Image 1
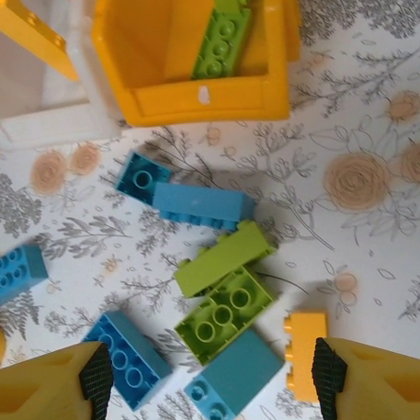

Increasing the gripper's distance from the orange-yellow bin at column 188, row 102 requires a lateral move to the right.
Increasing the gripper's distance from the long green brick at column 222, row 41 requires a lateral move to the left.
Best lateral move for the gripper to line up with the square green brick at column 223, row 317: right.
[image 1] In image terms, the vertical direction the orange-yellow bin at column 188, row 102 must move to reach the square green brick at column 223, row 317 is down.
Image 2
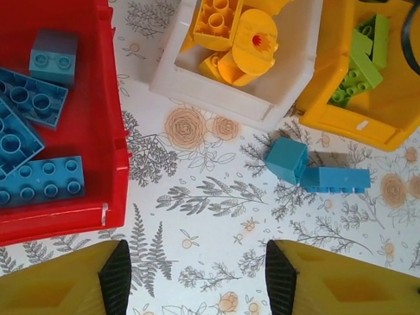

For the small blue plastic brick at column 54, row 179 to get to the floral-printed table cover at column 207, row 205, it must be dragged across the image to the right.
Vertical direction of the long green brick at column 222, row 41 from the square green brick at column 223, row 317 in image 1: up
